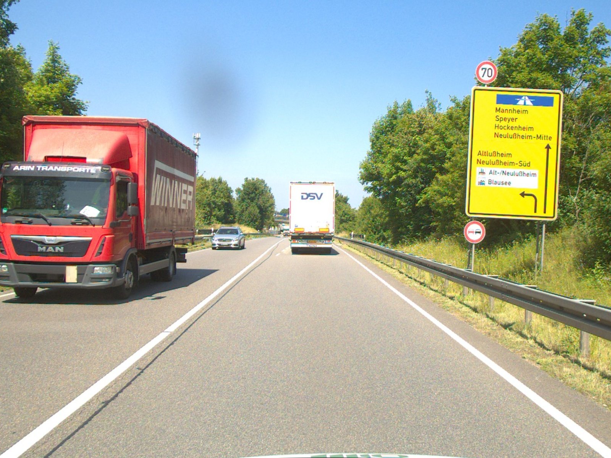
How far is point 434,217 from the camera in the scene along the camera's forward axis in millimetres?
41782

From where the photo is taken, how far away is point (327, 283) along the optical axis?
16.9 metres

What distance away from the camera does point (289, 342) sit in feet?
27.0

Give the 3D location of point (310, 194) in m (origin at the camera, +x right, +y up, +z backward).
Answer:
(0.28, 1.81, -34.13)

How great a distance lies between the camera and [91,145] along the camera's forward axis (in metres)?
13.5

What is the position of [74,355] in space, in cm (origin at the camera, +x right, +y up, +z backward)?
(-271, -141, -734)

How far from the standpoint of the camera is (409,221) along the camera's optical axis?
4485 centimetres

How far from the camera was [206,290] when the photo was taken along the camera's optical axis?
14.6 meters

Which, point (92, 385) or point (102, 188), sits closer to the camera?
point (92, 385)

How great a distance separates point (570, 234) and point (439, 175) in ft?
68.9

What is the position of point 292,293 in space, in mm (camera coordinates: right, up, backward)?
(-309, -1438, -14522)

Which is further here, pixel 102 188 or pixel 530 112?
pixel 530 112

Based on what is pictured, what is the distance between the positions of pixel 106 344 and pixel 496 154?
12.3m

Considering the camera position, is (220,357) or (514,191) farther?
(514,191)

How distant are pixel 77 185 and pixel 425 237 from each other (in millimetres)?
31666

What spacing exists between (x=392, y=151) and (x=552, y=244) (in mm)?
26205

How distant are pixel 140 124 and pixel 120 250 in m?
3.32

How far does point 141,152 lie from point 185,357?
7563mm

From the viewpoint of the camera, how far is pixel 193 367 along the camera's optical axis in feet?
22.0

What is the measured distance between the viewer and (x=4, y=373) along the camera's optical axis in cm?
645

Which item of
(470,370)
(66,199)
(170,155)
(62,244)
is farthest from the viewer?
(170,155)

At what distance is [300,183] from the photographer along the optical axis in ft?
112

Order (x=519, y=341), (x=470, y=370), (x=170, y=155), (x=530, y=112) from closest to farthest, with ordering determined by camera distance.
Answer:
(x=470, y=370), (x=519, y=341), (x=170, y=155), (x=530, y=112)
